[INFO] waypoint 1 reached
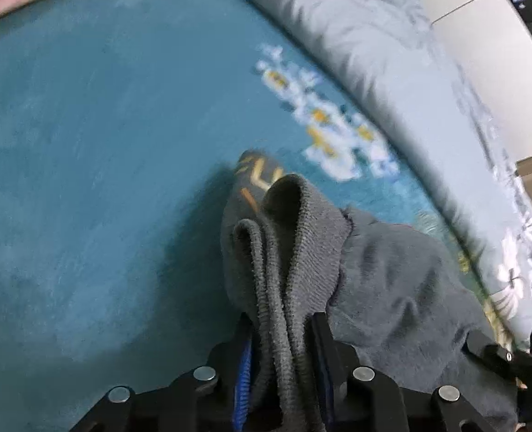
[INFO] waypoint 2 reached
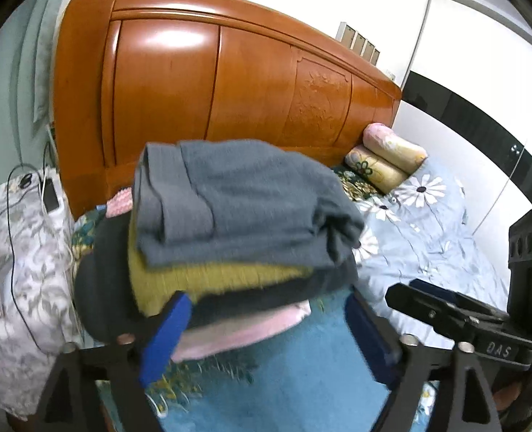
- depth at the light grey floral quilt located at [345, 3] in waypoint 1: 412 millimetres
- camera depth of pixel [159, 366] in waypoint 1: 152 millimetres
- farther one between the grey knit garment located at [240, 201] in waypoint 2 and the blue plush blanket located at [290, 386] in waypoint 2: the blue plush blanket
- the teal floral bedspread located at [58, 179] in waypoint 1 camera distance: 148 millimetres
